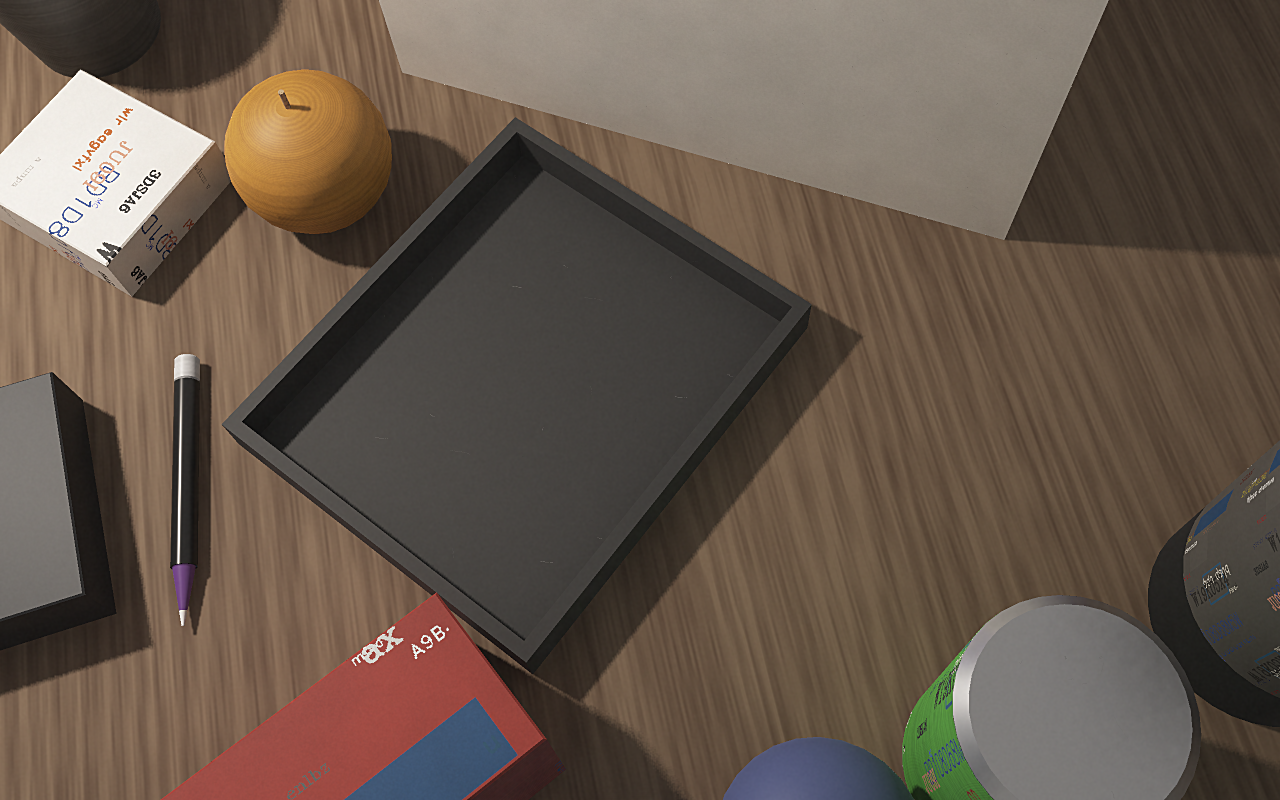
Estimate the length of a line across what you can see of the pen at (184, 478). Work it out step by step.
Physical size ~ 11.9 cm
Edges: (183, 625), (186, 354)
Apparent size = sqrt((186 - 183)**2 + (625 - 354)**2) = 271 px
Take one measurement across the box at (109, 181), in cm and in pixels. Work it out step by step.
Physical size ~ 8.7 cm
Edges: (23, 131), (189, 228)
Apparent size = sqrt((189 - 23)**2 + (228 - 131)**2) = 192 px
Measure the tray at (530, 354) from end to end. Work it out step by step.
Physical size ~ 19.2 cm
Edges: (376, 550), (651, 203)
Apparent size = sqrt((651 - 376)**2 + (550 - 203)**2) = 443 px
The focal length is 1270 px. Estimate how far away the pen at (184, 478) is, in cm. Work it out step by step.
Distance from the camera = focal length * physical size / apparent size = 1270 * 11.9 / 271 = 55.8 cm
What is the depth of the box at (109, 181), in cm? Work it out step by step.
Distance from the camera = focal length * physical size / apparent size = 1270 * 8.7 / 192 = 57.5 cm
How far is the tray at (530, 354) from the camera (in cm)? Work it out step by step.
Distance from the camera = focal length * physical size / apparent size = 1270 * 19.2 / 443 = 55.0 cm
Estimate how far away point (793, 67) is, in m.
0.519
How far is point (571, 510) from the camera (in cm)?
52.6
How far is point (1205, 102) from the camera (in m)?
0.601
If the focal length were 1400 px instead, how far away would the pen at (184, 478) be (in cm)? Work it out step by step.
Distance from the camera = focal length * physical size / apparent size = 1400 * 11.9 / 271 = 61.5 cm
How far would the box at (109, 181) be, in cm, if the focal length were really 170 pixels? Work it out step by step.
Distance from the camera = focal length * physical size / apparent size = 170 * 8.7 / 192 = 7.7 cm
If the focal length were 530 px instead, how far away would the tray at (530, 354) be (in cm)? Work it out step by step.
Distance from the camera = focal length * physical size / apparent size = 530 * 19.2 / 443 = 23.0 cm
